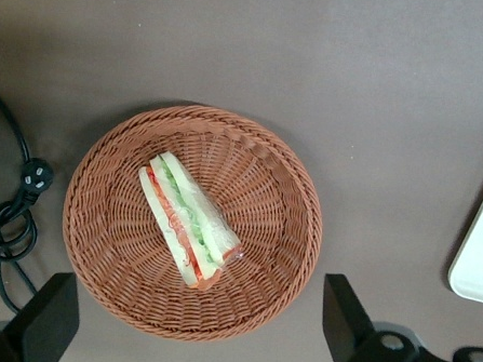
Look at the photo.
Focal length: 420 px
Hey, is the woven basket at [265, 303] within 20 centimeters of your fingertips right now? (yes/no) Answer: No.
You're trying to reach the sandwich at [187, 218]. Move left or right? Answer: Left.
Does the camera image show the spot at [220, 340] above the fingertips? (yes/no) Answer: No.
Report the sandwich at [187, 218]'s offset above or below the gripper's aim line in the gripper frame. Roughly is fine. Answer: Down by 0.07 meters.
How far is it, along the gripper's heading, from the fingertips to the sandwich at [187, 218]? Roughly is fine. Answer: 0.26 meters.
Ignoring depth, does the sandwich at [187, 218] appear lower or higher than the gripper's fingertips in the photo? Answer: Higher.
